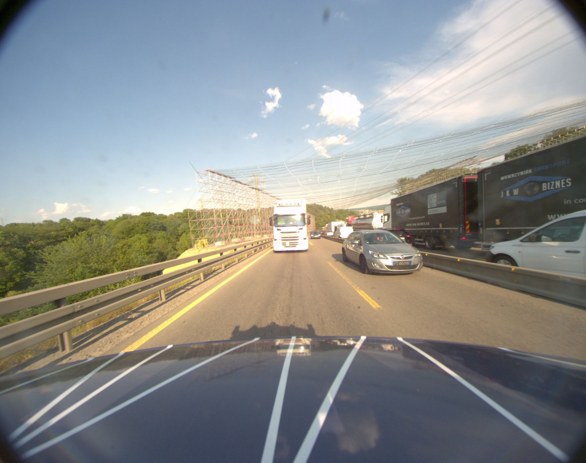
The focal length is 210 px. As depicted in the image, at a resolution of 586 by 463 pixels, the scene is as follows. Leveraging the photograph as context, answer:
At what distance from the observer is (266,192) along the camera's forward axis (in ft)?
247

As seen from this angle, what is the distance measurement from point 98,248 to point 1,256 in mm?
54073

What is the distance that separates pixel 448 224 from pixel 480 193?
233 cm

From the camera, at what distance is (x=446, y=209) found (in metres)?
11.3

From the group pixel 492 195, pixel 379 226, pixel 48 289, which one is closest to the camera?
pixel 492 195

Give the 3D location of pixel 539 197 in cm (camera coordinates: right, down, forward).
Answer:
(839, -125, 704)

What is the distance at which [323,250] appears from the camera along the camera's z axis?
16.4 m

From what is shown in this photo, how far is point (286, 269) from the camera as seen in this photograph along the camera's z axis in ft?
29.6

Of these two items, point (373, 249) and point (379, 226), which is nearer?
point (373, 249)

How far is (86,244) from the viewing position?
105ft

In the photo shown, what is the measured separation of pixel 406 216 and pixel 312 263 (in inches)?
374

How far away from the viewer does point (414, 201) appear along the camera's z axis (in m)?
14.4

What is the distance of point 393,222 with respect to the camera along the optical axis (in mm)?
17527

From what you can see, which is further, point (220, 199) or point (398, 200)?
point (220, 199)

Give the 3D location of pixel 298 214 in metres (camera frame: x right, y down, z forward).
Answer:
(0.29, -1.34, 14.12)

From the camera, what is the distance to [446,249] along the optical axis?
44.9 ft

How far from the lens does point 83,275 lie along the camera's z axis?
29.5m

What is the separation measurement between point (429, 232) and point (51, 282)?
161 ft

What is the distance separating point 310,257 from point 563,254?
925 cm

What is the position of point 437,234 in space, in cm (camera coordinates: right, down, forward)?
(846, 2, 1218)

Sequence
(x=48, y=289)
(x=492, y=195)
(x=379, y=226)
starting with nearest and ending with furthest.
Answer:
(x=492, y=195)
(x=379, y=226)
(x=48, y=289)

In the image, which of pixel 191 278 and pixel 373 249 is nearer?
pixel 191 278

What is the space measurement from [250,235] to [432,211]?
167 feet
